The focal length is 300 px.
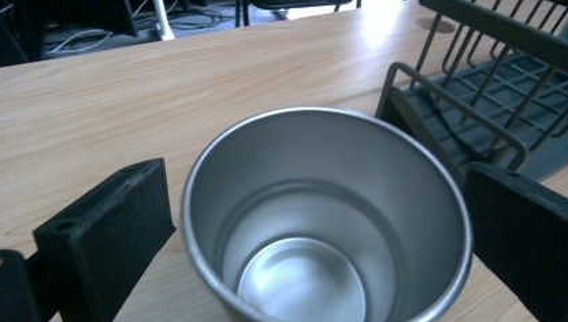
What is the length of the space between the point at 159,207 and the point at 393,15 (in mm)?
420

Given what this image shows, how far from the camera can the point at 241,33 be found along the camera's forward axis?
0.34 meters

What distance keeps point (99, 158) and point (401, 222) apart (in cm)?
19.3

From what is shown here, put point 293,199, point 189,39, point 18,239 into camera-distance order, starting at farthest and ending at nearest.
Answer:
point 189,39, point 18,239, point 293,199

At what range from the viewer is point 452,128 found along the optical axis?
0.19 metres

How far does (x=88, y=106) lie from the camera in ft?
0.78

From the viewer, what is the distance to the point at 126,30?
4.419 feet

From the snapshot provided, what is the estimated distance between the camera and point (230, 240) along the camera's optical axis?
12.4cm

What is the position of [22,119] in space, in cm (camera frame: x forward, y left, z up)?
(22.4, 19.8, 3.1)

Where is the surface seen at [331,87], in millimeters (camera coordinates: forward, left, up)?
(270, -44, 67)

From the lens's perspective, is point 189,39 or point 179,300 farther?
point 189,39

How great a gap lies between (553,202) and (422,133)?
13.4cm

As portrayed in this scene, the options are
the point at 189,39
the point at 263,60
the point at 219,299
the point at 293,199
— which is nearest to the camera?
the point at 219,299

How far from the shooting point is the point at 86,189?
18.2 centimetres

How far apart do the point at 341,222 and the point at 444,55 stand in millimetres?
276

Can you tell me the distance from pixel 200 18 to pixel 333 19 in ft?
5.46

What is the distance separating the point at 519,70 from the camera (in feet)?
0.73

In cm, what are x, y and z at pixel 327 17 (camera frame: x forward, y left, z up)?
(38.4, -5.7, 18.6)

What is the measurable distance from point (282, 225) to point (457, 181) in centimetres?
11.0

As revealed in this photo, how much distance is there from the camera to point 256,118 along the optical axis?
0.10 metres

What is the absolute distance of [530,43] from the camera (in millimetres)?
121

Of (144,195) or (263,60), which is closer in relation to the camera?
(144,195)
